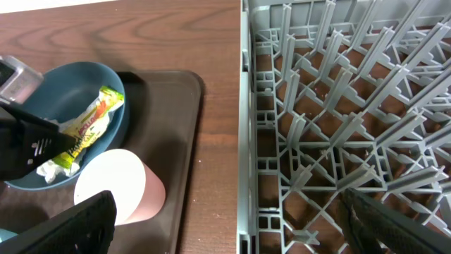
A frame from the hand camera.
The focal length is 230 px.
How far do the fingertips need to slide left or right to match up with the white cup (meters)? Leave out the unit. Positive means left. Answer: 0.109
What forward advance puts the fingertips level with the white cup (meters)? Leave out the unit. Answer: 0.118
